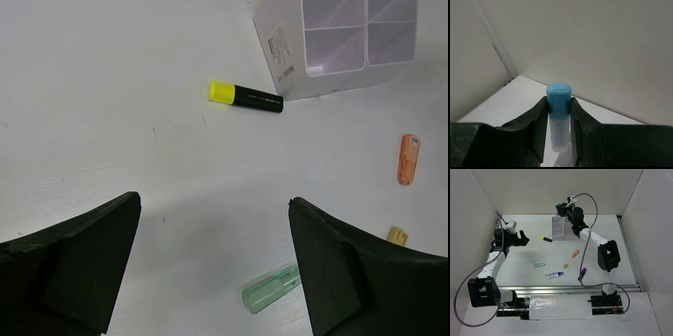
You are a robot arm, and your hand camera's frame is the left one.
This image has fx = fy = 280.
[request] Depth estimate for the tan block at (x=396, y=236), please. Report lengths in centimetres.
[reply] Roughly 38.6 centimetres.
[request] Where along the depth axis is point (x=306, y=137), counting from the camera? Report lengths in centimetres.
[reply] It's 39.0 centimetres away.
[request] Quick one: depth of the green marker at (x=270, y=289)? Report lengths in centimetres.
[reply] I'd say 31.9 centimetres.
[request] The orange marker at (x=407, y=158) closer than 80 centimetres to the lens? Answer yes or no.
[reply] yes
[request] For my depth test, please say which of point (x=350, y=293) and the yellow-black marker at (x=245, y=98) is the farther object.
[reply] I'd go with the yellow-black marker at (x=245, y=98).
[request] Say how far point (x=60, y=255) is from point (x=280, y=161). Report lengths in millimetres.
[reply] Best guess: 317 millimetres.
